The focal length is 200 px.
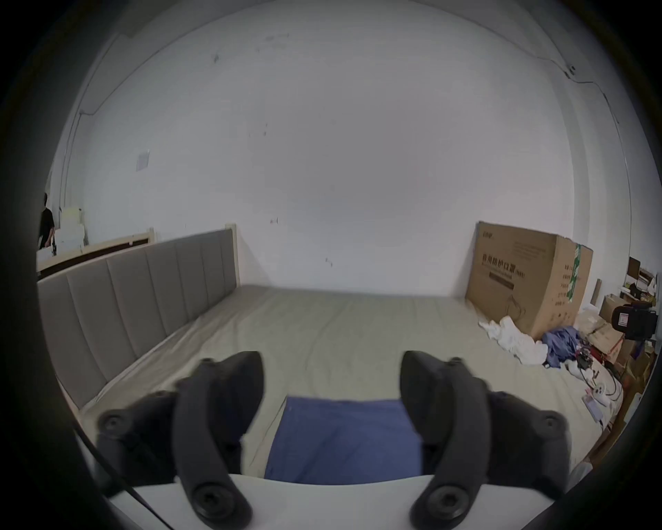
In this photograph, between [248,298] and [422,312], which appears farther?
[248,298]

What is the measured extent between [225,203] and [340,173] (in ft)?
2.452

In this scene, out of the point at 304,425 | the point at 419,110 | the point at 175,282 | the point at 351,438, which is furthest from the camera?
the point at 419,110

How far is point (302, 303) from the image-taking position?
98.1cm

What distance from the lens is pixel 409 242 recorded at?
3.513ft

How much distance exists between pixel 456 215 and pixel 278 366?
1.200 m

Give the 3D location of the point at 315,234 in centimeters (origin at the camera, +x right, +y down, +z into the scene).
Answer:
(-9.0, -18.1, 110.7)

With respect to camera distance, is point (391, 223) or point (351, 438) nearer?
point (351, 438)

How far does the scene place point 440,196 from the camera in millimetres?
986

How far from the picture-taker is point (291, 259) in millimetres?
1157

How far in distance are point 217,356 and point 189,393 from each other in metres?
0.623

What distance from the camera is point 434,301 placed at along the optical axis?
103.7 cm

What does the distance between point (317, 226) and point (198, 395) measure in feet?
3.541

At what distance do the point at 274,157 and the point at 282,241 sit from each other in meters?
0.507

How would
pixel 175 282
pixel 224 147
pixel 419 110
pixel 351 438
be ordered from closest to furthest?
pixel 351 438 < pixel 175 282 < pixel 419 110 < pixel 224 147

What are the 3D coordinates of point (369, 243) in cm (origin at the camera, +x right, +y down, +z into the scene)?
(21.6, -12.5, 109.4)

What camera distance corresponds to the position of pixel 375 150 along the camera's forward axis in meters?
0.957

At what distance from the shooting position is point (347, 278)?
3.785ft

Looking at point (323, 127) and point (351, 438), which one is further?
point (323, 127)

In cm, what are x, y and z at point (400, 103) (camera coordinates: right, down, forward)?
(41.0, -97.1, 85.7)

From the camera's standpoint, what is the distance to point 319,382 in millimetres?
485

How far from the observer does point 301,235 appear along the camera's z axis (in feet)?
3.663

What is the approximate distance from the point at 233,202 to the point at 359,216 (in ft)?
2.555
